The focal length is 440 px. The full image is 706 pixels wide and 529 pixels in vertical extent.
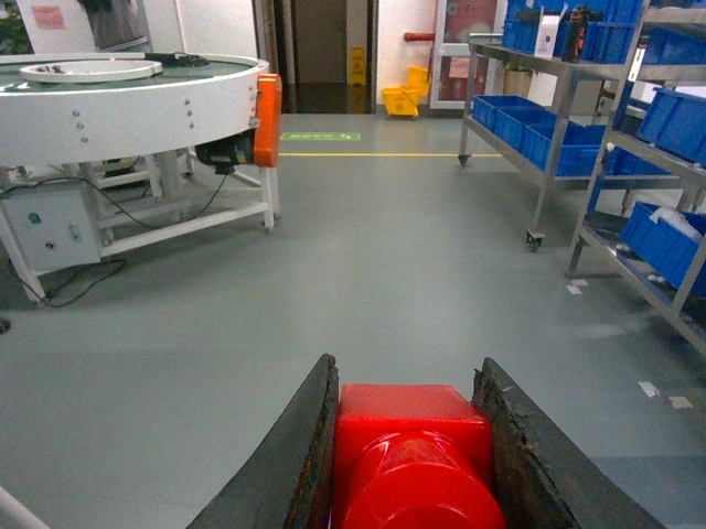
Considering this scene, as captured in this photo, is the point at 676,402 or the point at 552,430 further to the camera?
the point at 676,402

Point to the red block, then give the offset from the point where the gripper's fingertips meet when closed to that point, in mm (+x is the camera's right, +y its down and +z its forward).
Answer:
[410, 442], offset (0, 8, -20)

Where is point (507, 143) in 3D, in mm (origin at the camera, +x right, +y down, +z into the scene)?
(915, -810, 2714)

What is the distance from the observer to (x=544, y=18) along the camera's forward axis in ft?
7.680

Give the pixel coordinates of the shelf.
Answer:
(557, 122)

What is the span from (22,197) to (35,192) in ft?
0.155

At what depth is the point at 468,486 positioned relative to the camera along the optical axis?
0.228ft

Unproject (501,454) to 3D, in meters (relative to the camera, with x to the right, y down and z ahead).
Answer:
(0.024, 0.030, 0.074)

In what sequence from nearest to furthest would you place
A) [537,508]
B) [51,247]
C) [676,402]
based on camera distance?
[537,508], [676,402], [51,247]

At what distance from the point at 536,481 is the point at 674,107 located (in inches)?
75.78

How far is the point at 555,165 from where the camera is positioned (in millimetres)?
2130

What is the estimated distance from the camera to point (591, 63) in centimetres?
207.7

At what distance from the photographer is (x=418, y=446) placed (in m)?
0.079

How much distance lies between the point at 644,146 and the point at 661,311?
60.4 cm

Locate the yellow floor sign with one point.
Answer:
(359, 65)

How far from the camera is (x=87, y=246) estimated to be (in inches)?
72.86

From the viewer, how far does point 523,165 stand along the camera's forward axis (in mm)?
2438

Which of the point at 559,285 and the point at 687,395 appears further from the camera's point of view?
the point at 559,285

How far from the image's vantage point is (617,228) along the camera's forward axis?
6.683 ft

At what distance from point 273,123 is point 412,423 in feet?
7.364
